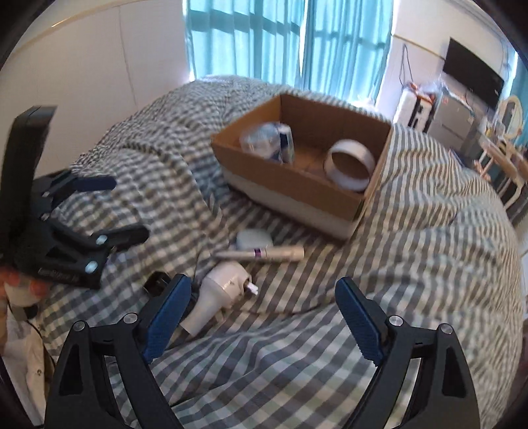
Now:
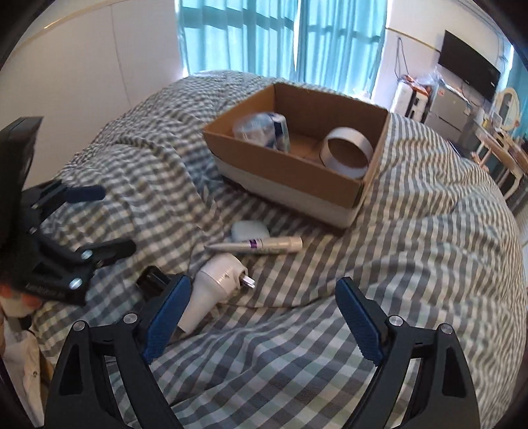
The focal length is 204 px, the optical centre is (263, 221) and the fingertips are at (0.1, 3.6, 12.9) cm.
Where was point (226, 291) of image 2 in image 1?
[230, 297]
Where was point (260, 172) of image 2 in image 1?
[266, 183]
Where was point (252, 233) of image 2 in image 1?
[256, 241]
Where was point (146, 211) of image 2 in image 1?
[153, 217]
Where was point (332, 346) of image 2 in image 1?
[329, 351]
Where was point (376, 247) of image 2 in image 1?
[375, 258]
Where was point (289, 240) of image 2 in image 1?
[291, 250]
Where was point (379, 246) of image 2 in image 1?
[378, 257]
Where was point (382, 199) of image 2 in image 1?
[383, 211]
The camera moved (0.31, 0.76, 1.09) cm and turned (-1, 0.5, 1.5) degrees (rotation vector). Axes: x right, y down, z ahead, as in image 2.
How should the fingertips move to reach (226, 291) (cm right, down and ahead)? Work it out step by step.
Match in image 1: (230, 297)
Lens distortion: small
With the camera's turn undone = (230, 297) rotated by (1, -0.5, -1.5) degrees = (230, 294)
Disparity in x = 230 − 226 = 4 px, too small to triangulate
Depth by eye ≈ 19.9 cm
Right of the camera ≈ -3.8 cm
Down from the camera ≈ 7.2 cm
From the fingertips = (right, down, depth) − fingertips = (-3.8, 7.2, 19.9) − (0.1, 3.6, 12.9) = (-3.9, 3.6, 7.0) cm
Is that point where the fingertips would close? no
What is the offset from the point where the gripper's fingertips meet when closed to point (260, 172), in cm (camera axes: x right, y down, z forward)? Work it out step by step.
Match in image 1: (266, 183)
Lens distortion: small
With the camera's turn undone = (266, 183) rotated by (1, -0.5, -1.5) degrees = (263, 179)
Disparity in y = 179 − 172 = 7 px, too small to triangulate
Depth by eye ≈ 24.3 cm
Right of the camera = (x − centre x) × depth / focal length = (260 − 263) × 24.3 / 204 = -0.4 cm
Down from the camera = (y − centre y) × depth / focal length = (172 − 221) × 24.3 / 204 = -5.8 cm
From the fingertips = (right, down, depth) − fingertips = (-0.4, -5.8, 24.3) − (0.1, 3.6, 12.9) = (-0.5, -9.4, 11.4) cm
Is that point where the fingertips would close? no
